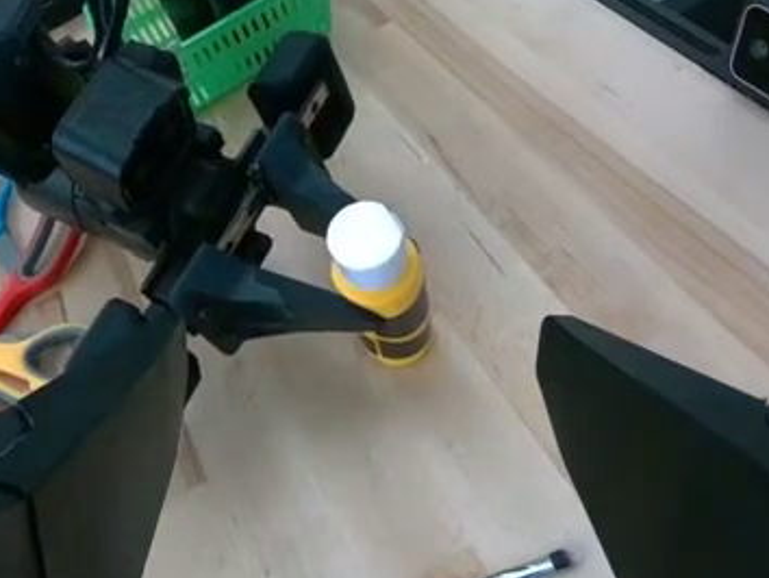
Operator: In the real world, how wide is the white cap near (366, 237), in cm?
Robot: 3.2
Operator: which one is more distant the white cap near (366, 237) or the basket
Robot: basket
Operator: Distance of the white cap near (366, 237) relative to the basket near (224, 51), in cm?
Robot: 23.8
